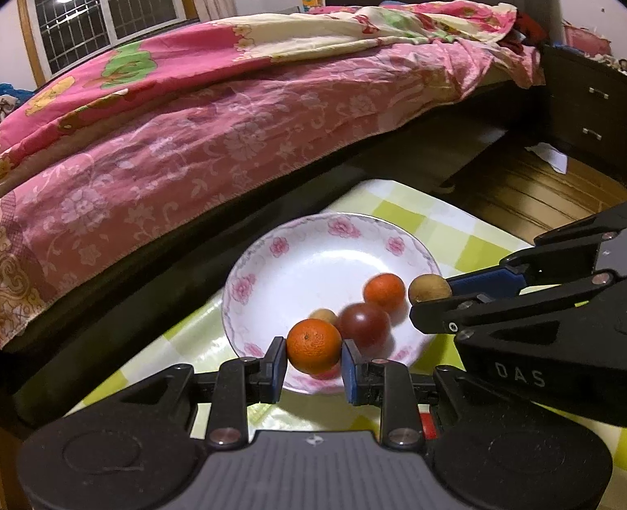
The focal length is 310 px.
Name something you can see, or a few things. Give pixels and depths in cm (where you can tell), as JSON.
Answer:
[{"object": "small orange", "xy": [314, 345], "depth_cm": 13.8}, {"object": "pink floral quilt", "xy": [230, 126], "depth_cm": 25.9}, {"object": "dark drawer cabinet", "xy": [590, 113]}]

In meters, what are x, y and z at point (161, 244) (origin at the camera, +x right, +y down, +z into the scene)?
(-0.140, -0.011, 0.255)

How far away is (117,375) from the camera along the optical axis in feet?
0.73

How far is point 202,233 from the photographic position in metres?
0.28

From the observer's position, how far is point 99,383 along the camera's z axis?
23.2 centimetres

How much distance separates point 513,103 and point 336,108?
0.79 meters

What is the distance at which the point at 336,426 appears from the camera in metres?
0.19

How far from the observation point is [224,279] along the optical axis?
30.2 cm

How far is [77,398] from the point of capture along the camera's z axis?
0.706 feet

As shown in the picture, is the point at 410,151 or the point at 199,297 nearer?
the point at 199,297

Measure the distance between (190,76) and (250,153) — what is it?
101mm

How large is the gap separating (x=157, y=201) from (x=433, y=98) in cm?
43.2

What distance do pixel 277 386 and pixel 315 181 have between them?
26.3cm

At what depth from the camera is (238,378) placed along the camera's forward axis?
87 millimetres

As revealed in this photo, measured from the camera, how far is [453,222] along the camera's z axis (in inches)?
12.43

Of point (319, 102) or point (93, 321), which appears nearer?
point (93, 321)

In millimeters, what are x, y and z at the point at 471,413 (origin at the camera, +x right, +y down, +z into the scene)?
(40, 39, 61)

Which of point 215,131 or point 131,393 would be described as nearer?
point 131,393
